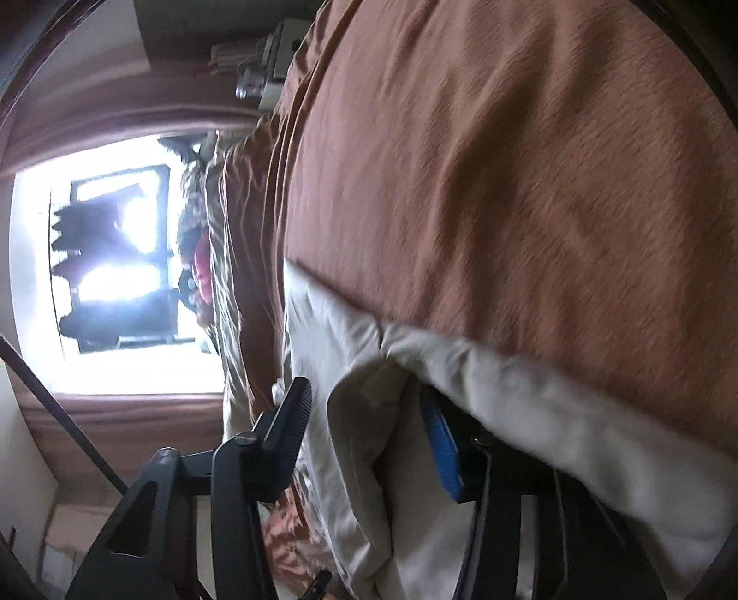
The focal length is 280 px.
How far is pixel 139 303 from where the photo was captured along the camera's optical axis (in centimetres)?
143.0

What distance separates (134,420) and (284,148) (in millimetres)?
1654

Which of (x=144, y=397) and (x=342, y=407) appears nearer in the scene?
(x=342, y=407)

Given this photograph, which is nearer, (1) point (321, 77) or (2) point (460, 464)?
(2) point (460, 464)

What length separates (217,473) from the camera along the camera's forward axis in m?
0.056

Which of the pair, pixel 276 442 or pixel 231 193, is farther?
pixel 231 193

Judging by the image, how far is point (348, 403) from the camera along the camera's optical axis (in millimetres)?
120

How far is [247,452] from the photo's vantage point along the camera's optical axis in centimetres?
6.7

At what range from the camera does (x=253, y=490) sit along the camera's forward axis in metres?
0.059

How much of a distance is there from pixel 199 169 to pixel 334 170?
1553mm

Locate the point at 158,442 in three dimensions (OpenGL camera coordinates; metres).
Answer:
(-1.186, -0.749, -1.173)

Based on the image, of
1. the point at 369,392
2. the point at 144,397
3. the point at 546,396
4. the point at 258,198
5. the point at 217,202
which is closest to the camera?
the point at 546,396

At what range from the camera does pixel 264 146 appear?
0.383 m

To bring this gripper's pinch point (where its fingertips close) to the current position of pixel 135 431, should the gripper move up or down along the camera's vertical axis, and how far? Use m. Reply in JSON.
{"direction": "down", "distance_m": 0.645}

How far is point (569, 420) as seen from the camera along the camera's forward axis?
0.165 ft

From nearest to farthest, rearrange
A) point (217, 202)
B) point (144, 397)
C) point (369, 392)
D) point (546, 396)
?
1. point (546, 396)
2. point (369, 392)
3. point (217, 202)
4. point (144, 397)

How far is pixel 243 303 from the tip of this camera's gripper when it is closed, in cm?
49.5

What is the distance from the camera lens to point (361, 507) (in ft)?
0.383

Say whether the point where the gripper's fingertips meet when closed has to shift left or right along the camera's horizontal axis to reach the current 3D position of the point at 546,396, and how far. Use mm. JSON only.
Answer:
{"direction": "right", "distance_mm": 43}

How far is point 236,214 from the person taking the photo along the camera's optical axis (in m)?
0.485

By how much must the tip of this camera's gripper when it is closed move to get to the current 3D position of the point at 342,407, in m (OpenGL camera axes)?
(-0.012, -0.006, 0.009)

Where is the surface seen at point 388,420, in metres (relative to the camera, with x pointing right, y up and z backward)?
(0.010, -0.050, -0.123)

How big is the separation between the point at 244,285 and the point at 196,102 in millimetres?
1078

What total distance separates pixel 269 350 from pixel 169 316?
4.688ft

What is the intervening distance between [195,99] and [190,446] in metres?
1.801

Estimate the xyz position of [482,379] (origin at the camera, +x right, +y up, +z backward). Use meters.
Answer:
(0.033, -0.019, -0.075)
